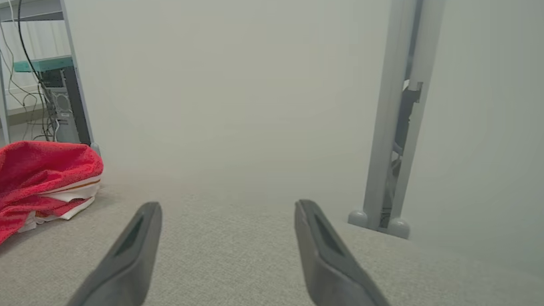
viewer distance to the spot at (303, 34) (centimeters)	65
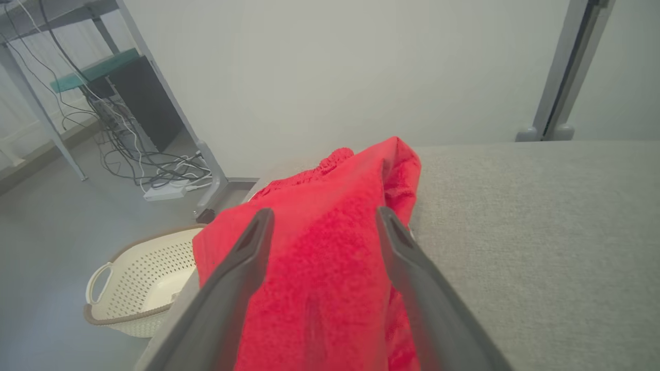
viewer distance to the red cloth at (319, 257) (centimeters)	14
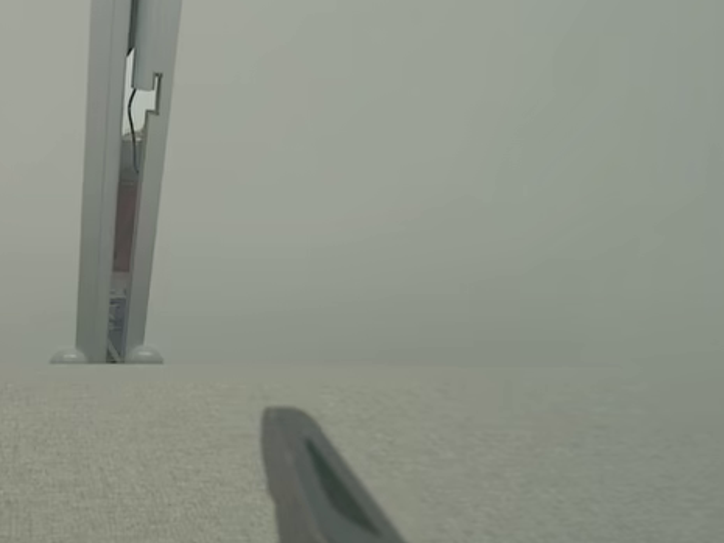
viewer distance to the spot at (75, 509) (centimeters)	28
